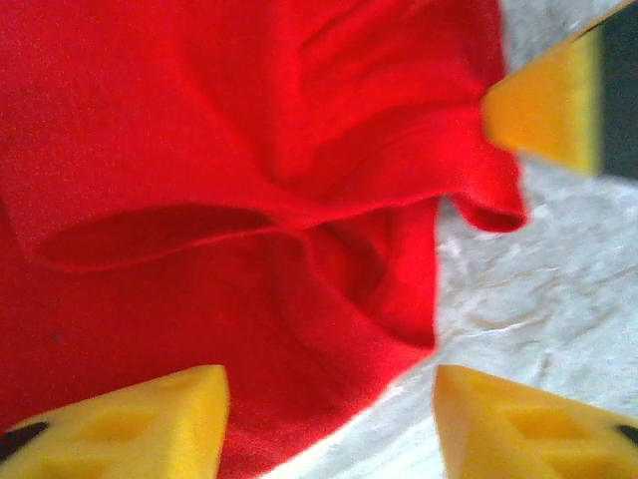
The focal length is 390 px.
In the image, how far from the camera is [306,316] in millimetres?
110

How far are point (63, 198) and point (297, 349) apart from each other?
0.069m

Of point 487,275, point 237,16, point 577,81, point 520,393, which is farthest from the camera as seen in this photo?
point 487,275

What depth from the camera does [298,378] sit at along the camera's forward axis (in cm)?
10.9

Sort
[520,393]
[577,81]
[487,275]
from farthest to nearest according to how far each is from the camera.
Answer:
[487,275], [577,81], [520,393]

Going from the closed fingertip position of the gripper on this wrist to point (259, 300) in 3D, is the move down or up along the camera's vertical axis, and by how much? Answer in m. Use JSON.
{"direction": "up", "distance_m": 0.018}

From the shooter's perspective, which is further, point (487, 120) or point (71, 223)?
point (487, 120)

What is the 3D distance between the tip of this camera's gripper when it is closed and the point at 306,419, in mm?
22

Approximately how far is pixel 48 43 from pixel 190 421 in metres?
0.095

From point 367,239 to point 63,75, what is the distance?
0.298ft

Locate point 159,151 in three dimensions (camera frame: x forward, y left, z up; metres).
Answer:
(0.094, 0.039, 0.021)

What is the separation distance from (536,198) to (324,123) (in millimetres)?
115

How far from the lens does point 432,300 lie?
0.128 m

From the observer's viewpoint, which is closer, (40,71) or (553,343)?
(40,71)

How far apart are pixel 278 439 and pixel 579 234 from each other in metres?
0.175

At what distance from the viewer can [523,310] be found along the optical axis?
0.552ft

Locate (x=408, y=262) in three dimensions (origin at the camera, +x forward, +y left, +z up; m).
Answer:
(0.123, -0.027, -0.007)

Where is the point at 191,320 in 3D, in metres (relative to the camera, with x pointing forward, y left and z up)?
(0.102, 0.034, -0.021)

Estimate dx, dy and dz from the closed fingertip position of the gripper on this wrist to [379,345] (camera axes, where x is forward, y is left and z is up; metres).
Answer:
(0.016, -0.014, 0.006)

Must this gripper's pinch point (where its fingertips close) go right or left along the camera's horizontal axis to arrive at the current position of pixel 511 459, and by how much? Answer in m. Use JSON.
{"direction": "right", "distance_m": 0.026}

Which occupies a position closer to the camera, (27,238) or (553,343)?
(27,238)

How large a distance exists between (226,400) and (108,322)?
3.4 centimetres

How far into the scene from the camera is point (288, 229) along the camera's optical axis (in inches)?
4.27

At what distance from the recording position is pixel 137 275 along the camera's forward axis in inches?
3.88

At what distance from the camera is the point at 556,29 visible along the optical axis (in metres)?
0.207

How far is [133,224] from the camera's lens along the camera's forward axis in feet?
0.316

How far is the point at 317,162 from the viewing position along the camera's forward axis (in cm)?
12.0
